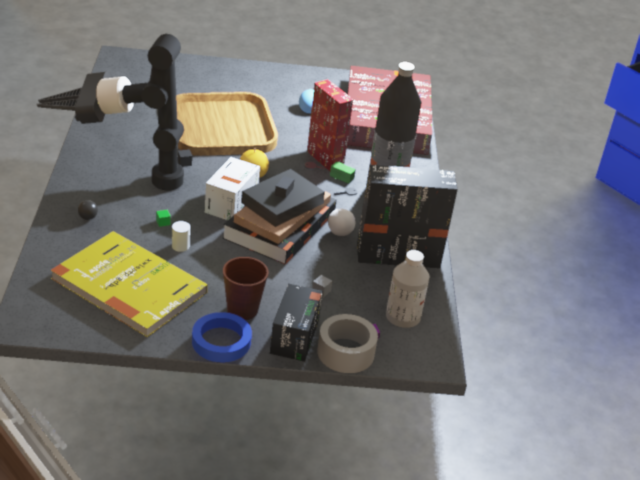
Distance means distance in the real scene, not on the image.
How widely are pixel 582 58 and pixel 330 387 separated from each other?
2.268 m

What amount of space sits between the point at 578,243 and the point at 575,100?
944 millimetres

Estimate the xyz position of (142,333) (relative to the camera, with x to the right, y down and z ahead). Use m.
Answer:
(-0.319, 0.168, 1.928)

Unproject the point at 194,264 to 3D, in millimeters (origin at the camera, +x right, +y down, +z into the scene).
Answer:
(-245, 48, 2101)

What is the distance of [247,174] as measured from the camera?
7.332 feet

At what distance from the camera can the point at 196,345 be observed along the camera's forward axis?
189.6 cm

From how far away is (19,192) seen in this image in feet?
10.783

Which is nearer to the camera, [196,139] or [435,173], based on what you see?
[435,173]

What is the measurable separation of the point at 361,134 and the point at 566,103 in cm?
183.9

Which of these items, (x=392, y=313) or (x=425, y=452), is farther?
(x=425, y=452)

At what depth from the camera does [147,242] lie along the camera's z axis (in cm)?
214.1

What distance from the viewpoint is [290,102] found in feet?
8.660

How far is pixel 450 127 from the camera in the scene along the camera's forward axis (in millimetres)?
3865

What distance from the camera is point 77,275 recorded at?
6.582ft

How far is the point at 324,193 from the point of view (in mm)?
2194

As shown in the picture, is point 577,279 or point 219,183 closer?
point 219,183

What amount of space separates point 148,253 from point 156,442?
0.657 metres

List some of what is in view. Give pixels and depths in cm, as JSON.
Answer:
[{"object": "cube", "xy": [322, 285], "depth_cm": 204.8}, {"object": "ball", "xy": [87, 210], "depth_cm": 215.3}]
